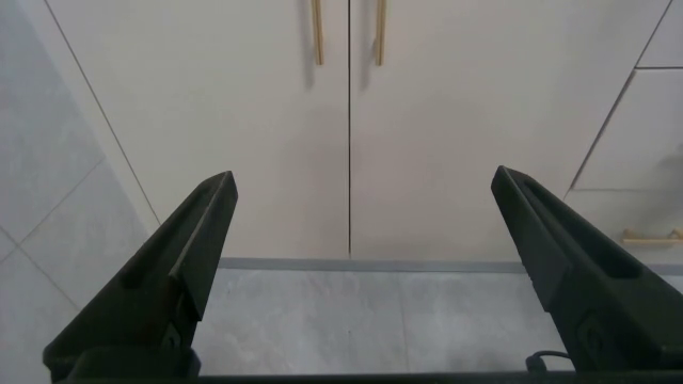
<question>How far away from the viewer does point column 628, row 69 sit? Measure in cm. A rough figure will do.</question>
<answer>47 cm</answer>
<question>From where this photo was taken, how far away is point column 196, row 172? Measure in cm. A rough figure will do.</question>
<answer>62 cm</answer>
<question>What's the camera's distance to point column 77, row 234? Measure in cm. A rough figure will do.</question>
<answer>55 cm</answer>
<question>How far into the scene is point column 528, row 334, counting from the camera? Measure in cm. A rough figure will do.</question>
<answer>74 cm</answer>
<question>hey which is further back, point column 142, row 43 or point column 95, row 219</question>
<answer>point column 95, row 219</answer>
<question>Depth of point column 223, row 123 from the viewer? Measure in cm. A rough figure will do.</question>
<answer>55 cm</answer>
<question>Calculate the distance from point column 223, row 123 to point column 95, row 219. Measure in cm. A rough figure will do.</question>
<answer>28 cm</answer>
<question>Taking depth into account, what's the distance between point column 196, row 172 and point column 528, row 334? Measure in cm. A rough figure will do.</question>
<answer>76 cm</answer>
